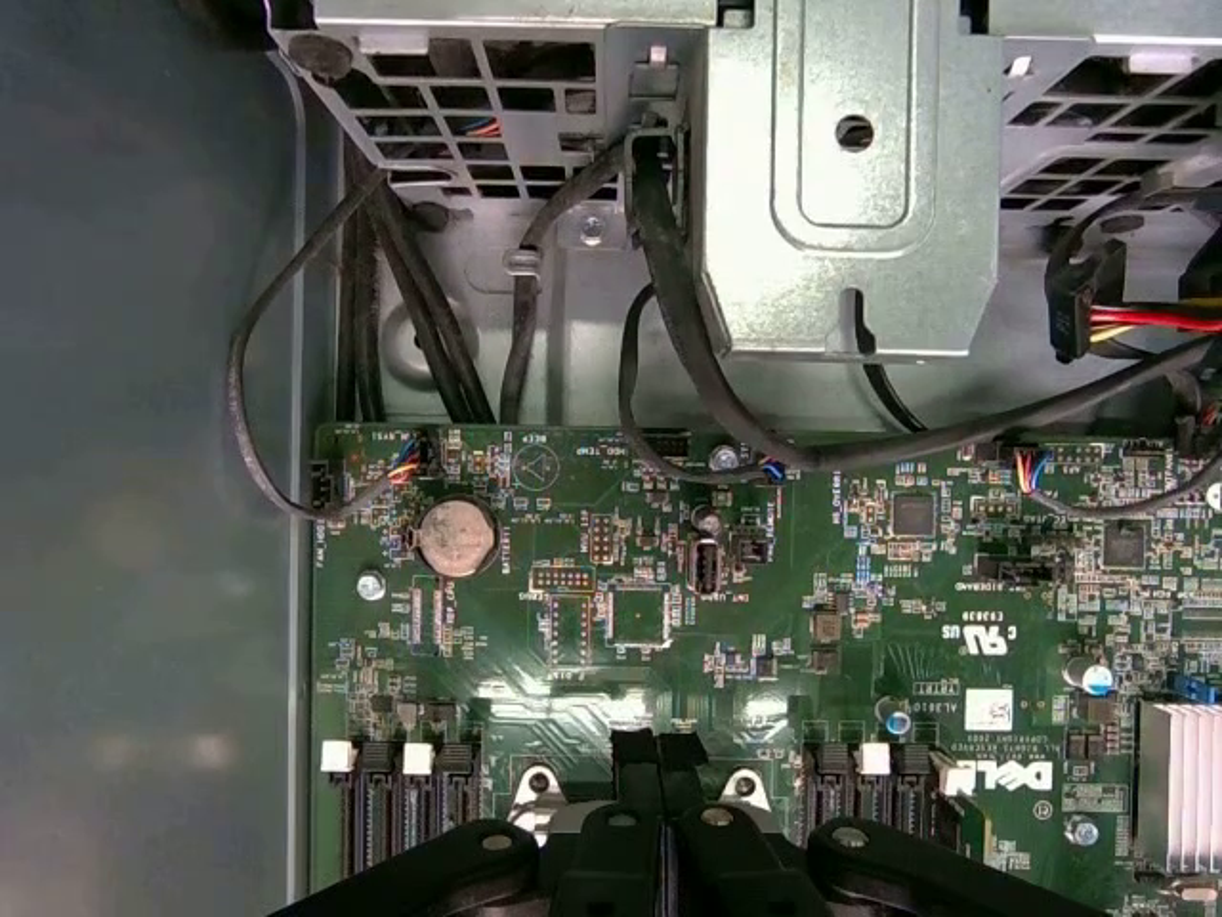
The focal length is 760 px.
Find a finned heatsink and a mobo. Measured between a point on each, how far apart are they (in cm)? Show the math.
Finned heatsink: at (1177, 784), depth ≈ 19.5 cm
Mobo: at (764, 631), depth ≈ 20.5 cm
Gap in the image plane ≈ 11.3 cm
Depth gap = 20.5 - 19.5 = 1.0 cm
Straight-line distance = √(gap in the image plane² + depth gap²) = √(11.3² + 1.0²) = 11.3 cm
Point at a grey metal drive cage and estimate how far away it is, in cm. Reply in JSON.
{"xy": [839, 172], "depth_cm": 12.1}
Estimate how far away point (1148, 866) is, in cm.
20.5
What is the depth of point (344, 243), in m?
0.214
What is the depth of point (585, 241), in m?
0.215
